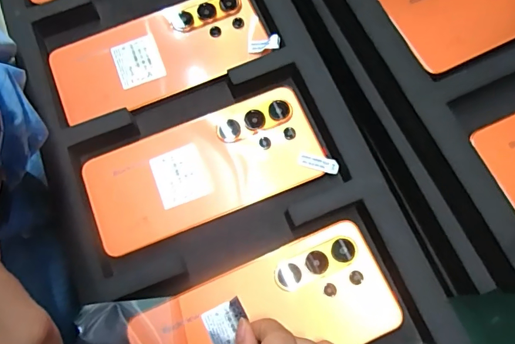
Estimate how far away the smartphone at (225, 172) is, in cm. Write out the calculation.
Edge pixels: (92, 213), (312, 128)
Physical size across the view ~ 17.3 cm
Apparent size = sqrt((312 - 92)**2 + (213 - 128)**2) = 236 px
Focal length ~ 420 px
Depth = focal length * physical size / apparent size = 420 * 17.3 / 236 = 30.8 cm
